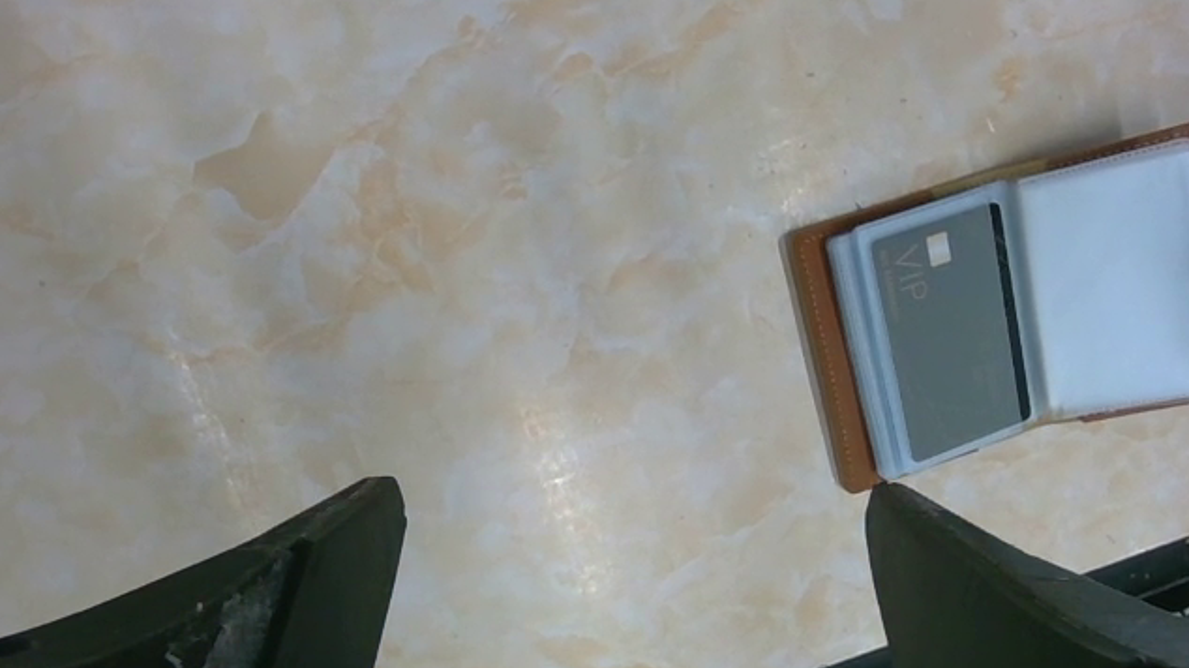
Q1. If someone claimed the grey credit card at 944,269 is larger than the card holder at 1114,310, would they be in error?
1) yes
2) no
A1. 1

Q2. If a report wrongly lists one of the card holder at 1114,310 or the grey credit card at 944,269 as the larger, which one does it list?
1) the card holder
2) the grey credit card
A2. 2

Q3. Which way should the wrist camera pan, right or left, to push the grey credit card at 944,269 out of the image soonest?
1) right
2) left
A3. 2

